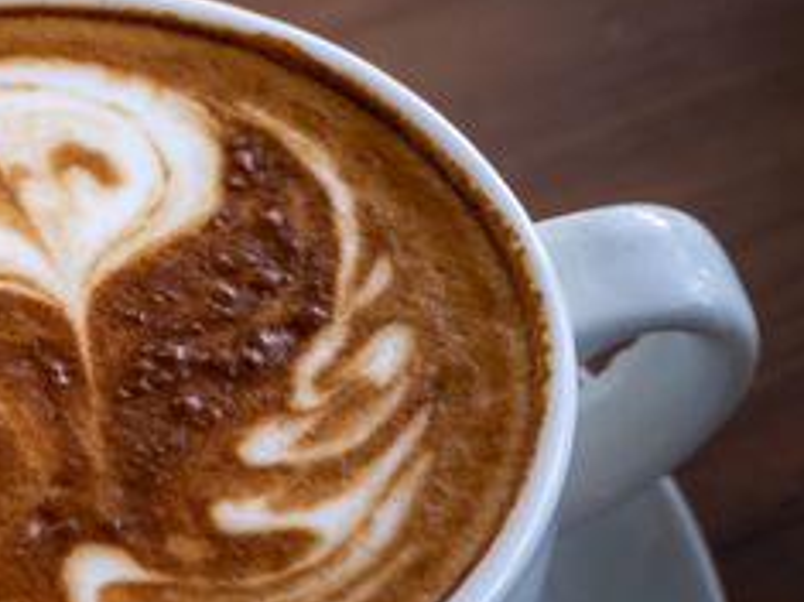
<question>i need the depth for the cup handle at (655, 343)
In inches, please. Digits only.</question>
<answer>13</answer>
